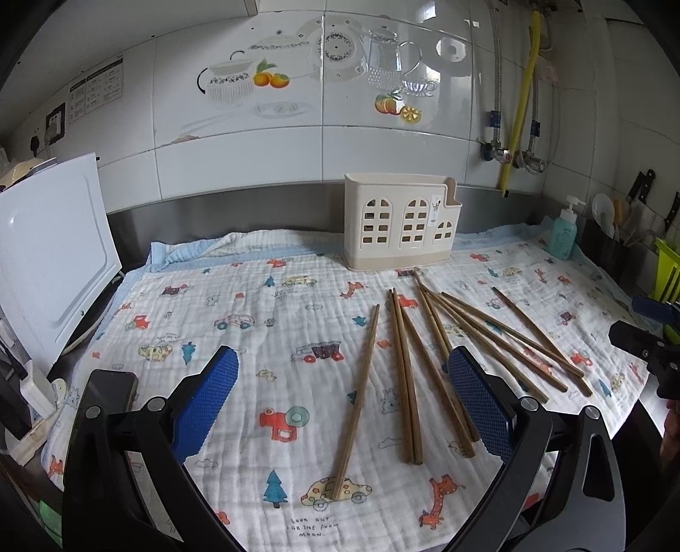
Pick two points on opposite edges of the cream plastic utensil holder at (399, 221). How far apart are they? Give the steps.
Actual size ≈ 15.8 cm
Opposite edges: (401, 268), (403, 174)
Size in the image = √((403 - 401)² + (268 - 174)²) = 94 px
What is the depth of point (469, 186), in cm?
54.4
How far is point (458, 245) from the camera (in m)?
0.509
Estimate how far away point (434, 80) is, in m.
0.407
